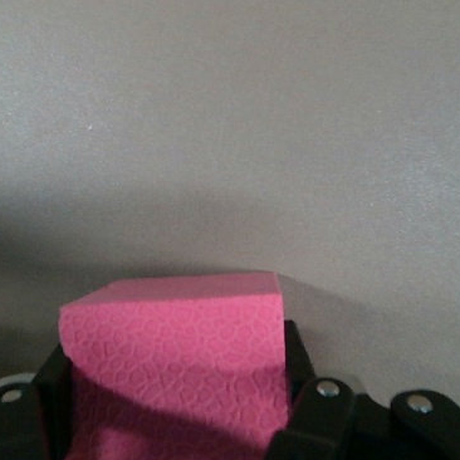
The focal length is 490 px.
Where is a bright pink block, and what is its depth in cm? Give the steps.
Location: (179, 358)
Edge pixels: (74, 377), (284, 365)
Span in pixels = sqrt((284 - 74)**2 + (377 - 365)**2) = 210 px
Physical span ~ 5.5 cm
Distance from the camera = focal length * physical span / span in pixels = 490 * 5.5 / 210 = 12.8 cm
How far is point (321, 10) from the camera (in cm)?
19.1
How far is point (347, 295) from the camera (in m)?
0.18
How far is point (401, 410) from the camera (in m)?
0.10
